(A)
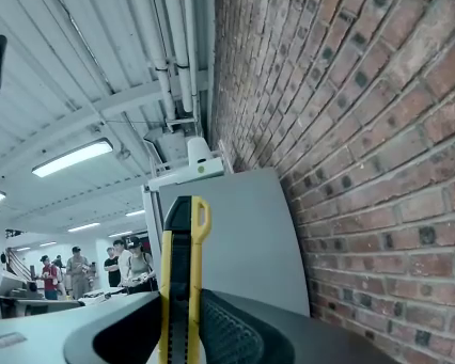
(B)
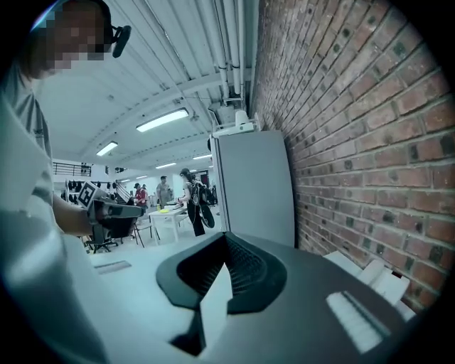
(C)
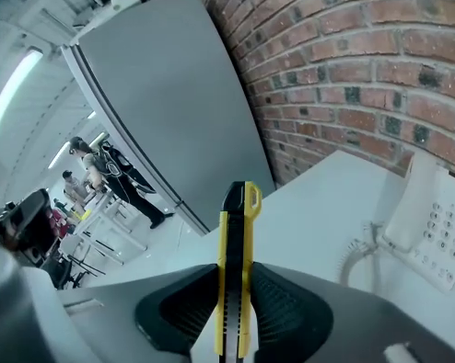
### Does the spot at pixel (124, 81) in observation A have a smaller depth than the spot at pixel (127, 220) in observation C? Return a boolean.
True

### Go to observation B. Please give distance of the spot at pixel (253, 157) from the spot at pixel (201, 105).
About 209 centimeters

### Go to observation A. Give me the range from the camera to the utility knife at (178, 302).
About 8 centimeters

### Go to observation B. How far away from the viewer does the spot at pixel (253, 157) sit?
About 74 centimeters

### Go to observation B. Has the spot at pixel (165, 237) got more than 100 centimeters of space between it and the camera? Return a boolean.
True

